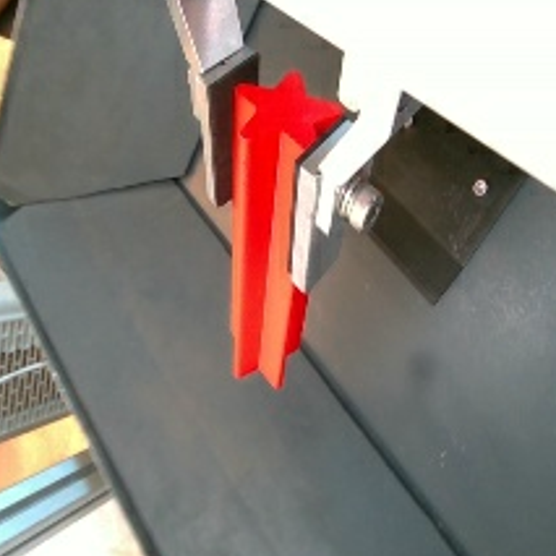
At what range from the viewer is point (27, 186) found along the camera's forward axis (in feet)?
1.589

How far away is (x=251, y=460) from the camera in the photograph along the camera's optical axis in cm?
38.5

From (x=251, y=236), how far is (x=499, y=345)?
290mm

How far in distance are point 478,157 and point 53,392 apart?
1.137 metres

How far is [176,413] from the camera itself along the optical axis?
39.9cm

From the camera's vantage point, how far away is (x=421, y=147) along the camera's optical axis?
0.366m

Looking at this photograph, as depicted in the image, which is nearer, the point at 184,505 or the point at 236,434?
the point at 184,505

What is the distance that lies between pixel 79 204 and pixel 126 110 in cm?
10.9

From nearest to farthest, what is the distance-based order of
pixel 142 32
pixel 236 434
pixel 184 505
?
pixel 184 505, pixel 236 434, pixel 142 32

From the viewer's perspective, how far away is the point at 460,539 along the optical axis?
1.214ft

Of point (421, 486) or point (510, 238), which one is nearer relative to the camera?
point (510, 238)

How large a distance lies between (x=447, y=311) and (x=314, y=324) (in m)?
0.129

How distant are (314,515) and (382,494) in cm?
6.5

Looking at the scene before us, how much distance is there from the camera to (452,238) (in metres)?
0.357

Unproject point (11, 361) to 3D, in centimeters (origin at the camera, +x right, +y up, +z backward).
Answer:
(-65.4, -15.4, -94.7)

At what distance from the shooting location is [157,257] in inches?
18.37

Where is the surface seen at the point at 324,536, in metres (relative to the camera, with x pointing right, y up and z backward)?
(0.042, -0.175, -0.363)

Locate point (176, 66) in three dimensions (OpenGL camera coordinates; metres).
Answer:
(-0.113, 0.176, -0.452)

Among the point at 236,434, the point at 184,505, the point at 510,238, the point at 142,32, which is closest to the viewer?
the point at 510,238

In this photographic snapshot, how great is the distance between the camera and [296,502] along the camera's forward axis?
0.373m

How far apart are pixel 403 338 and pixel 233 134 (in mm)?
292

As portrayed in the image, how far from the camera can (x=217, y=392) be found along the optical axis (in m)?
0.408

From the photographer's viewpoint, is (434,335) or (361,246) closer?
(434,335)
